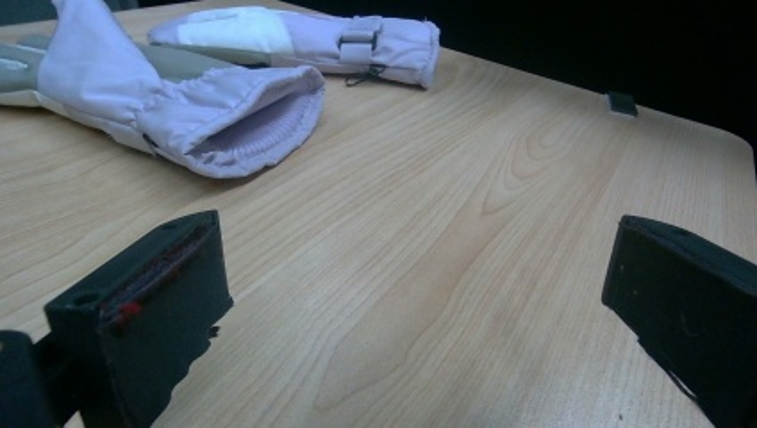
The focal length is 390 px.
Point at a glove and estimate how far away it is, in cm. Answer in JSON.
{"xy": [368, 45], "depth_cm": 31.2}
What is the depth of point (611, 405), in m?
0.131
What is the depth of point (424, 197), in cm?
21.4
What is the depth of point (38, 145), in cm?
22.0
